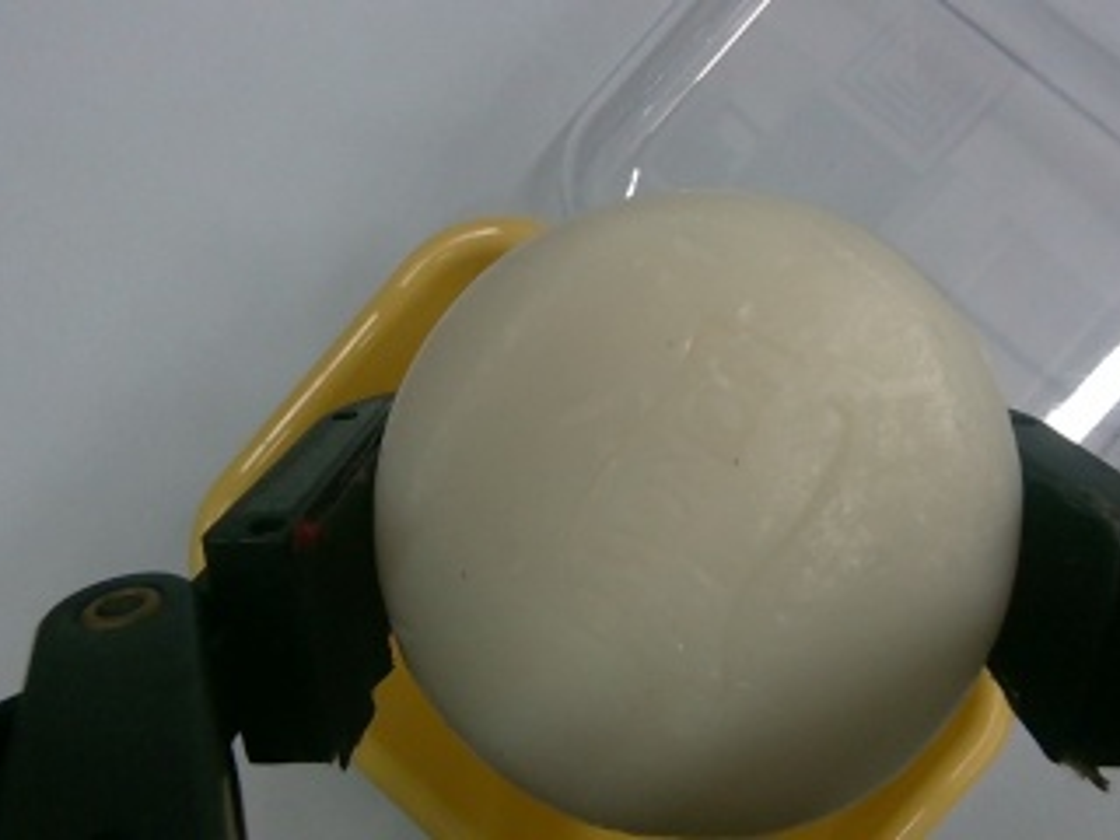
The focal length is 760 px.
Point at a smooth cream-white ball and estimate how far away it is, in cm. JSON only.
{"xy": [698, 495], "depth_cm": 6.7}
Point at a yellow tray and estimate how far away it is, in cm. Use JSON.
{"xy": [414, 757], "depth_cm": 13.1}
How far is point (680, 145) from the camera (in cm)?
16.8
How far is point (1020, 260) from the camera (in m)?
0.162
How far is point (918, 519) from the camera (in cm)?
6.8
